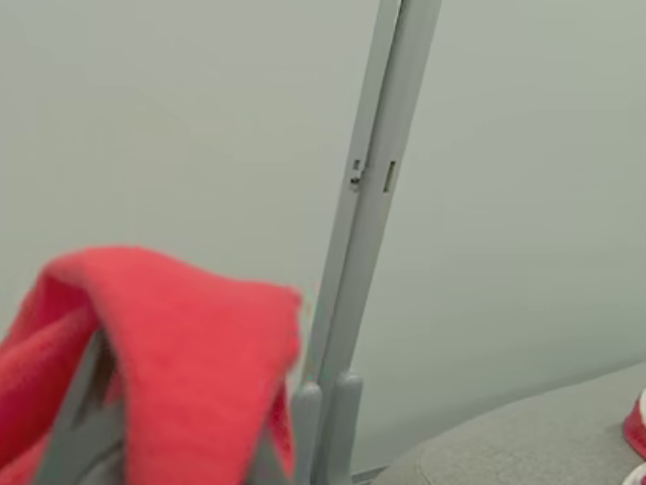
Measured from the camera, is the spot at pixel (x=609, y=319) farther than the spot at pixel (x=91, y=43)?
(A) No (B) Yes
B
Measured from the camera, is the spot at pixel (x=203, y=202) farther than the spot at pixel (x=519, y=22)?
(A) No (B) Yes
A
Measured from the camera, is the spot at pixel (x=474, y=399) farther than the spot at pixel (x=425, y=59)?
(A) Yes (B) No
A
